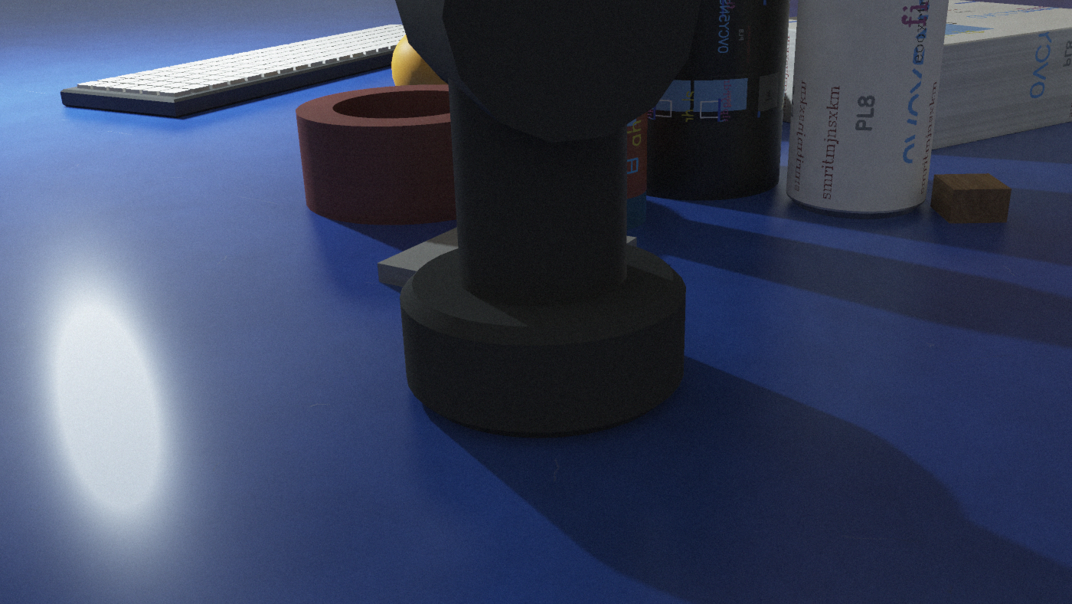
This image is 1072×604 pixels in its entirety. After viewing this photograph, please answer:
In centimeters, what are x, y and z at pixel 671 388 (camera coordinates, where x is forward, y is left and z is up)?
(30.7, -4.1, -2.6)

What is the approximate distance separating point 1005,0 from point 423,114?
3.555ft

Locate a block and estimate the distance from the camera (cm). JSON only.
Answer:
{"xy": [970, 198], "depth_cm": 46.4}

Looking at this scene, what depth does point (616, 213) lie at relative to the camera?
0.30m

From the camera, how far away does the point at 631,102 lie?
0.27 metres

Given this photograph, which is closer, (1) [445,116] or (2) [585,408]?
(2) [585,408]

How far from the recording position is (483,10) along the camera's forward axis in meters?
0.25

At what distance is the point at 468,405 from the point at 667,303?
0.215ft

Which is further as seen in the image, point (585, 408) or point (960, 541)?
point (585, 408)

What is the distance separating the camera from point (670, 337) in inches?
11.80

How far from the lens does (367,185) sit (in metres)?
0.49

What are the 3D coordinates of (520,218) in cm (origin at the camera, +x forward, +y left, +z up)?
(28.6, 0.4, 2.3)

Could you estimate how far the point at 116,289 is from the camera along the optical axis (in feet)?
1.38

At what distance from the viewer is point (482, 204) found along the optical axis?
290 millimetres

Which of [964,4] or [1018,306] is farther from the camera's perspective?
[964,4]

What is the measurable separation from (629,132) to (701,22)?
0.236ft

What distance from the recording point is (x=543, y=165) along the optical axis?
0.28 metres

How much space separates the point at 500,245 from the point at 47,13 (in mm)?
1554
